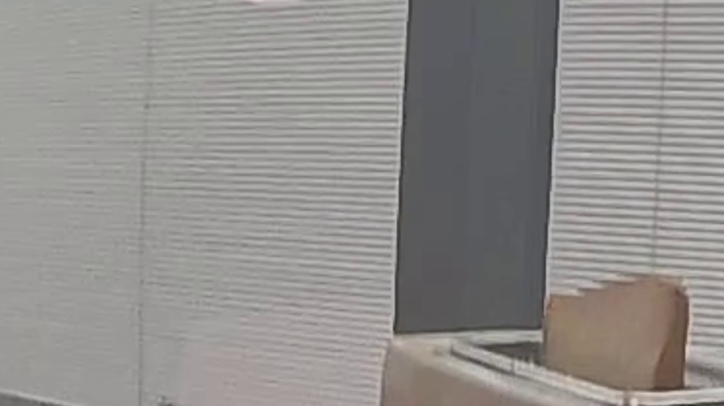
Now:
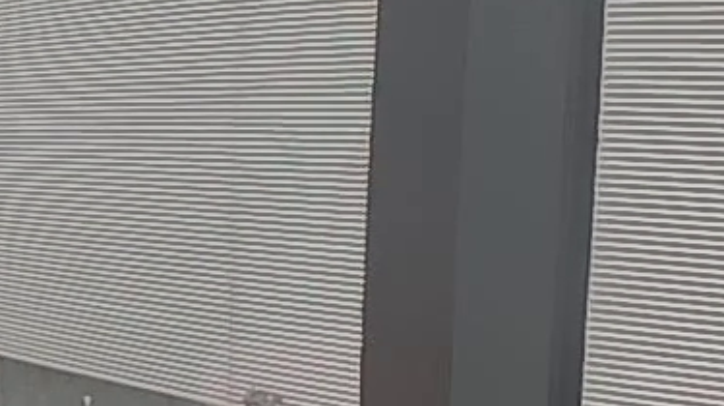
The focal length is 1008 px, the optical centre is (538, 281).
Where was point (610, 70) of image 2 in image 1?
[559, 77]
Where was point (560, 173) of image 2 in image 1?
[532, 146]
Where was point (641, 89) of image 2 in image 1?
[589, 87]
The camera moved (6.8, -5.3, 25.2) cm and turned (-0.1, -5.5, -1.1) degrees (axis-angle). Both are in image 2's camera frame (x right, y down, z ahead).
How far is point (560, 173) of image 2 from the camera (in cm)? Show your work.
Match in image 1: (532, 146)
Lens distortion: small
With the camera's turn undone = (532, 146) rotated by (0.1, 5.5, 1.1) degrees = (632, 144)
Disparity in x = 632 - 560 = 72 px
Pixels from centre = 632 - 538 = 94 px
Depth = (focal length × move right - pixels from centre × move ahead) / disparity = (1008 × 6.8 - 94 × 25.2) / 72 = (6854.4 - 2368.8) / 72 = 4485.6 / 72 = 62.3 cm
